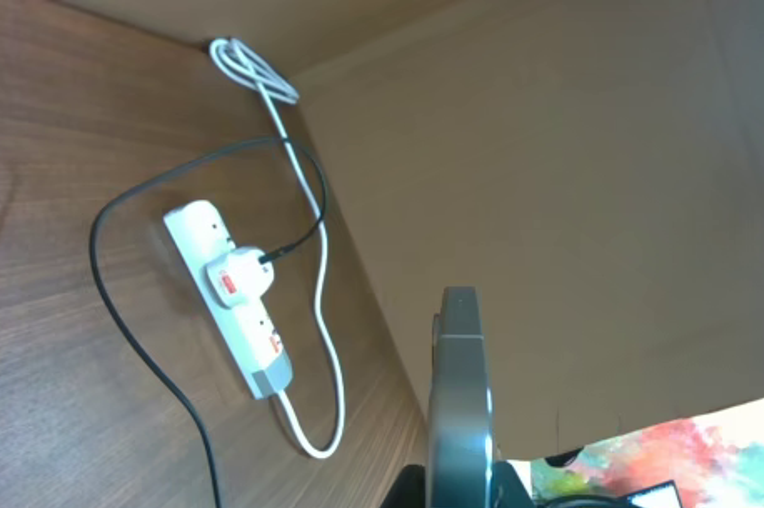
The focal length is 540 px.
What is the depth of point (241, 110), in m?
0.694
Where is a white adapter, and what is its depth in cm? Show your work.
Position in the image: (231, 275)
Opposite edges: (197, 201), (288, 382)
Size in pixels = sqrt((288 - 197)**2 + (382 - 201)**2) = 203 px
Real size ~ 20.1 cm
Distance from the camera = focal length * real size / size in pixels = 540 * 20.1 / 203 = 53.5 cm
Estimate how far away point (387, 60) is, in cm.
83.2
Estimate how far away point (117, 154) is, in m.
0.464
